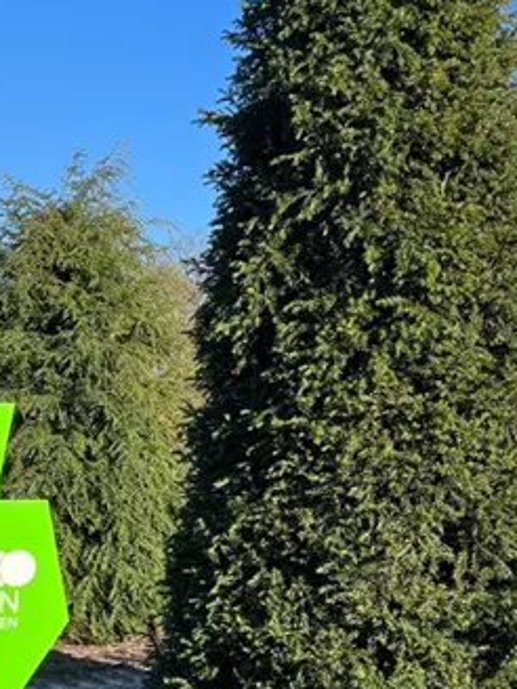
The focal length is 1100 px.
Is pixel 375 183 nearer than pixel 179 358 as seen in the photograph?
Yes

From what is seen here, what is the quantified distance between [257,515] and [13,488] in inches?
317

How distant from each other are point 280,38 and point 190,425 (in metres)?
1.26

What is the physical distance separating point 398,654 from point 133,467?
8.35 metres

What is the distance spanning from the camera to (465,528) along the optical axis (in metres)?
3.22

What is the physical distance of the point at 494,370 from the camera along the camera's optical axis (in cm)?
328

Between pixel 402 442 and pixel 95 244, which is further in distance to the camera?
pixel 95 244

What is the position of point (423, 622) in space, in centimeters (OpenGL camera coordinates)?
(48, -80, -310)

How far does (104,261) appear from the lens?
11.4 meters

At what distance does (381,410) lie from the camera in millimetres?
3168

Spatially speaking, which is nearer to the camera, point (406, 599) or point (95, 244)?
point (406, 599)

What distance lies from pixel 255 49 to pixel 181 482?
4.69ft

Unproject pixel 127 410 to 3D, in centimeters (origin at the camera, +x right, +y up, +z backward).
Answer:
(-131, -68, -1124)

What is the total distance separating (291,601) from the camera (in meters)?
3.15

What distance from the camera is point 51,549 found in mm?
3574

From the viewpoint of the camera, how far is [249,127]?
3.68 meters

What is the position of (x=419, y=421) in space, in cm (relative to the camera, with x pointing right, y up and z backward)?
(47, -22, -318)

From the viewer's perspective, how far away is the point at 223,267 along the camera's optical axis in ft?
11.8

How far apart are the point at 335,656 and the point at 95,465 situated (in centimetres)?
837

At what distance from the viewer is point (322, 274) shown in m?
3.40

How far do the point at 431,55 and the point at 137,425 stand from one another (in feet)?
27.3
